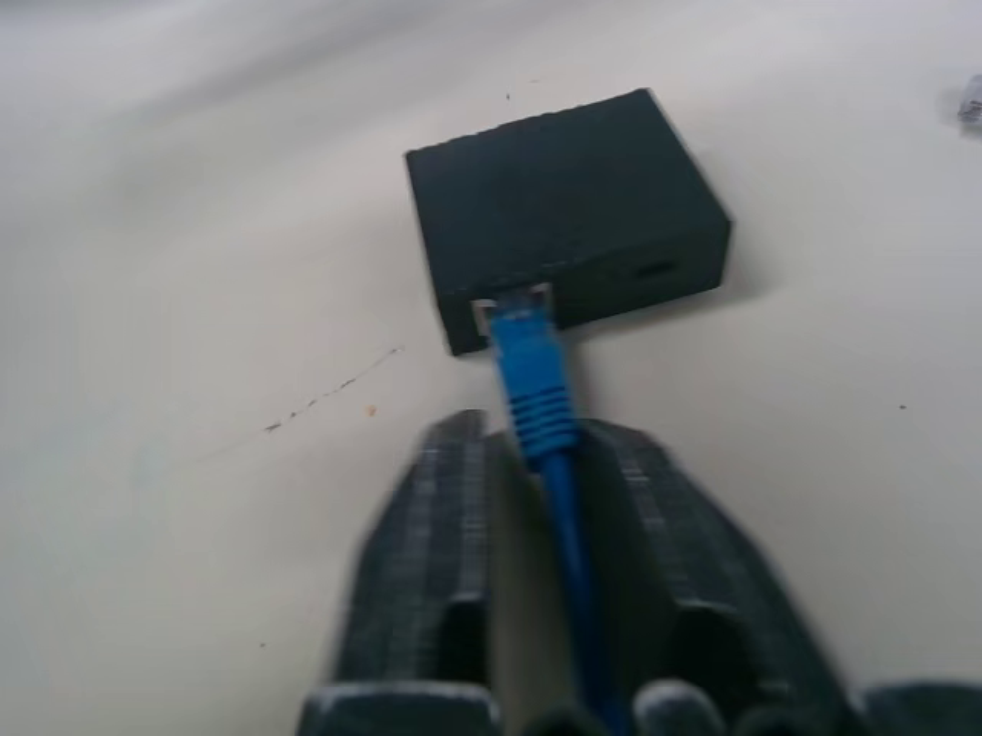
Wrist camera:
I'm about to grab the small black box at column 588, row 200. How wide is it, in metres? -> 0.052 metres
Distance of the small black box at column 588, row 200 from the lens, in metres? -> 0.111 metres
